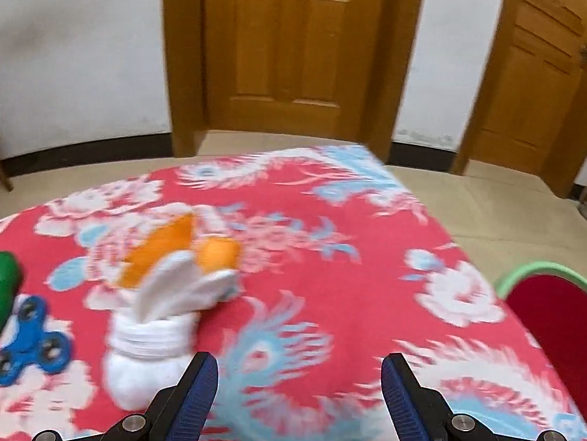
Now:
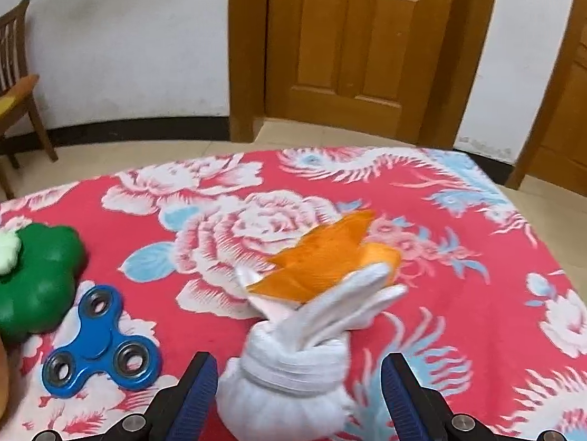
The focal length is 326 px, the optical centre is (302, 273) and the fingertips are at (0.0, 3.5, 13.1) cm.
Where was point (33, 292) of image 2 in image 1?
out of view
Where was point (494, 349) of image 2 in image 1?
[357, 323]
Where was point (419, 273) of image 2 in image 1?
[287, 260]
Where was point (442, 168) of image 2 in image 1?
[331, 162]
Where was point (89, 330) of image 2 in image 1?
[22, 332]
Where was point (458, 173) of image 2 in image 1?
[348, 165]
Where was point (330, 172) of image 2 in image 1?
[219, 181]
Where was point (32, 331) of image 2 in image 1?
out of view
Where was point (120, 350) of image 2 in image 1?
[43, 345]
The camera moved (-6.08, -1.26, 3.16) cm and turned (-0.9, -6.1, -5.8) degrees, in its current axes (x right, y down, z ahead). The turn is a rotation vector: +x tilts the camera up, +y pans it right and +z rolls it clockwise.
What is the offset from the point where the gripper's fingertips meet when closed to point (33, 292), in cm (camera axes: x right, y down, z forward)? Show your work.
Same point in image 1: out of view, so can't triangulate
Depth by eye ~ 14.2 cm
Right of the camera ~ -15.7 cm
Down from the camera ~ 1.1 cm
From the fingertips = (right, down, depth) - fingertips = (-15.7, 1.1, 14.2) - (0.0, 3.5, 13.1) = (-15.7, -2.4, 1.1) cm
Would closing now pinch that exact spot? no
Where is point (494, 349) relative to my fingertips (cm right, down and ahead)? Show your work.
Same point in image 1: (357, 323)
Lens distortion: too large to triangulate
Depth by eye ~ 16.5 cm
Right of the camera ~ 11.4 cm
Down from the camera ~ 4.5 cm
From the fingertips = (right, down, depth) - fingertips = (11.4, 4.5, 16.5) - (0.0, 3.5, 13.1) = (11.4, 1.0, 3.4) cm
Would closing now pinch that exact spot? no
